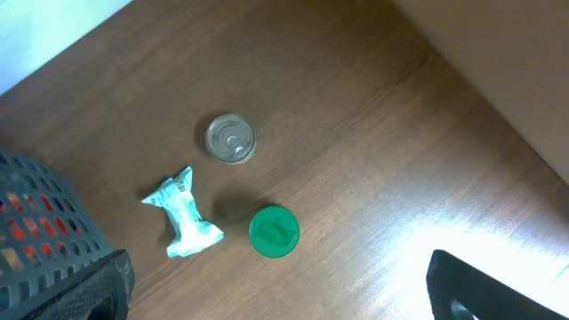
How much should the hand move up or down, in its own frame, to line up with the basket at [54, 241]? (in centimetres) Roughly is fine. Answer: down: 15
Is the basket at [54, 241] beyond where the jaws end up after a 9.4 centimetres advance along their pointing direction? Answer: yes
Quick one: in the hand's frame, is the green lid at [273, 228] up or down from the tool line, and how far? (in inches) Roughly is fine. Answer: down: 6
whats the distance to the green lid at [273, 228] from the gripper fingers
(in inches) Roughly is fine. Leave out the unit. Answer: 11
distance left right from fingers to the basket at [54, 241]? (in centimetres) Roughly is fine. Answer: left: 26
